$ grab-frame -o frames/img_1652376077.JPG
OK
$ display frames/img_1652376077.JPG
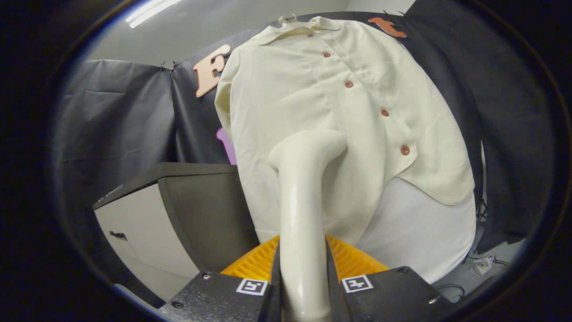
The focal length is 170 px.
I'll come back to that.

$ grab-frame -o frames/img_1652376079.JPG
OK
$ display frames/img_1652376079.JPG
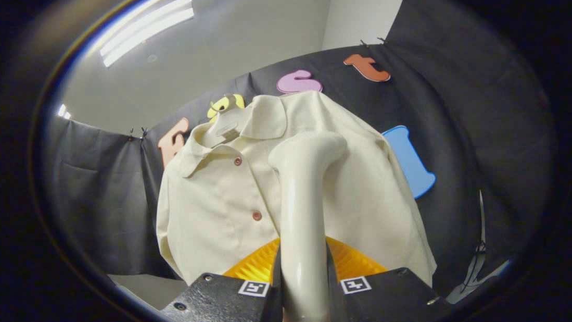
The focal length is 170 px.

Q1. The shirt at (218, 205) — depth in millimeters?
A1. Roughly 235 mm

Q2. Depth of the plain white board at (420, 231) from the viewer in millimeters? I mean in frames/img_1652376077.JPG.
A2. Roughly 178 mm

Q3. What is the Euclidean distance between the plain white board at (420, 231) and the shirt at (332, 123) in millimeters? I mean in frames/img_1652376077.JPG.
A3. Roughly 243 mm

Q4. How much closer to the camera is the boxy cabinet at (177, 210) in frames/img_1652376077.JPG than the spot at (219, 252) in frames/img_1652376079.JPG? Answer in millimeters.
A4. 57 mm

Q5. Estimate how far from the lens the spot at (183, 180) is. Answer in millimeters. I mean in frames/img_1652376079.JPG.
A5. Roughly 273 mm

